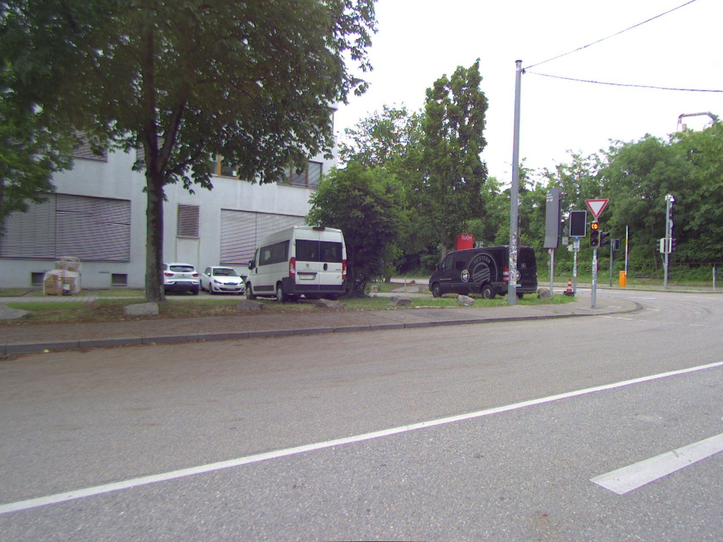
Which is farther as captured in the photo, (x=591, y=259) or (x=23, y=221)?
(x=591, y=259)

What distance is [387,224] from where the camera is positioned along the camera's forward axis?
675 inches

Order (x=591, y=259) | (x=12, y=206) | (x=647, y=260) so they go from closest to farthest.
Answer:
1. (x=12, y=206)
2. (x=647, y=260)
3. (x=591, y=259)

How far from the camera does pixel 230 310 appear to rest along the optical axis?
1188cm

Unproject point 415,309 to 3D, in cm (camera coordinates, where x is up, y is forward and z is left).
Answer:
(-114, 1352, -164)

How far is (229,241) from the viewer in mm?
28990

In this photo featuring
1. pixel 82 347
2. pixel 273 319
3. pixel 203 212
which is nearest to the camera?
pixel 82 347

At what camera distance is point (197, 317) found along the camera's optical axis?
10.9 meters

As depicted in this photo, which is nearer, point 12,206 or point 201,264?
point 12,206

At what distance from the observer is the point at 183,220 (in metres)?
27.6

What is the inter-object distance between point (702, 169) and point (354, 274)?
104 feet

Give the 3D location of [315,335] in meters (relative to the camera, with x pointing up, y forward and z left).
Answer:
(-1.32, 9.48, 0.98)

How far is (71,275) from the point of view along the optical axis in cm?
2054

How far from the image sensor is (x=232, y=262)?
2901 centimetres

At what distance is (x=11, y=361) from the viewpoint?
6756mm

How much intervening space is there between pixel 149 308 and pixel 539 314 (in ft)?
37.2

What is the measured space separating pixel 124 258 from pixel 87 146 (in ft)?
46.7

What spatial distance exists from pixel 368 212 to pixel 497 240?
153ft

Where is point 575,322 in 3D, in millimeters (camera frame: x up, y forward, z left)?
(-1388, 12208, -5975)

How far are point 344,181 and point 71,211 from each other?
55.4 ft

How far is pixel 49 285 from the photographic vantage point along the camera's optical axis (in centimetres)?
2022

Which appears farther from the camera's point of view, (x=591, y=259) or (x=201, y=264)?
(x=591, y=259)

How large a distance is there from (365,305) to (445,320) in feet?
9.30
